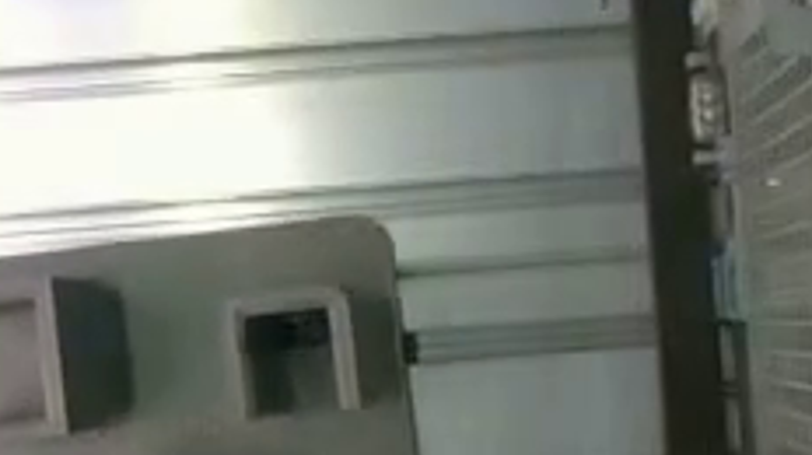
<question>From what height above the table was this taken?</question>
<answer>The camera is at 36.9 centimetres.</answer>
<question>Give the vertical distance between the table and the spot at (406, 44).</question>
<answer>It's 0.0 centimetres up.</answer>
